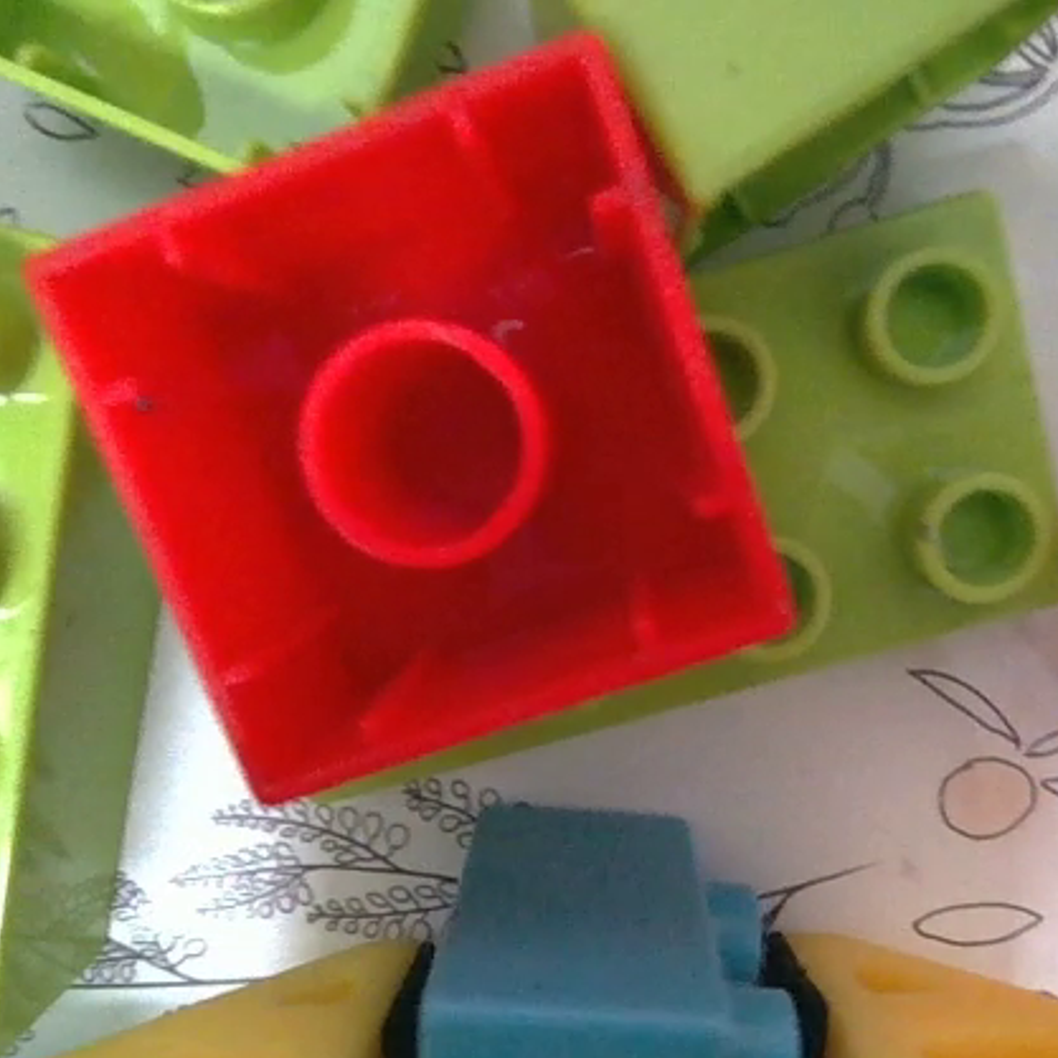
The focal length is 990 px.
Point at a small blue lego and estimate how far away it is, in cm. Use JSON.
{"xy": [569, 1011], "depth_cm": 6.2}
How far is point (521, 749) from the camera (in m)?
0.085
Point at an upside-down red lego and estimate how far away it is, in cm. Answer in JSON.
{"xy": [407, 427], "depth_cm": 6.2}
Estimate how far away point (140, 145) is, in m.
0.080
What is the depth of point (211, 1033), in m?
0.072
